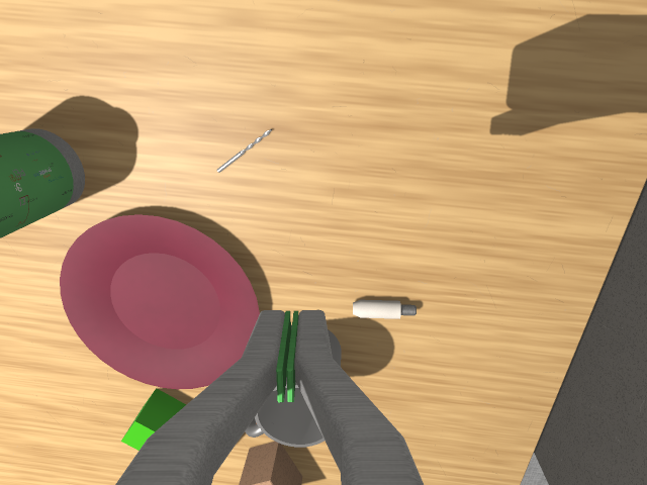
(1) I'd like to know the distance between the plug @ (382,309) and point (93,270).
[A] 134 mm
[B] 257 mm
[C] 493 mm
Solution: B
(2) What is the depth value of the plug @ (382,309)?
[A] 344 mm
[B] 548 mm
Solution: A
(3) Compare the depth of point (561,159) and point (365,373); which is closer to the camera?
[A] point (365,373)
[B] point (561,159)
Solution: B
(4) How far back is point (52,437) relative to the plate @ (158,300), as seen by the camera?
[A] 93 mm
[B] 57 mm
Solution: A
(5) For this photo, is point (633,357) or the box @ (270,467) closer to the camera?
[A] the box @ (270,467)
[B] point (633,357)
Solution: A
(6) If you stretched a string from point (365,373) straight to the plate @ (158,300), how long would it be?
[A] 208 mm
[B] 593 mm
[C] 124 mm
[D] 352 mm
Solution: A
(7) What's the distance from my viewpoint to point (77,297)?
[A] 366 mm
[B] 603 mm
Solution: A
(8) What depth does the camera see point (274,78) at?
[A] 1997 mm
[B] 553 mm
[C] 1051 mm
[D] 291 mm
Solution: D
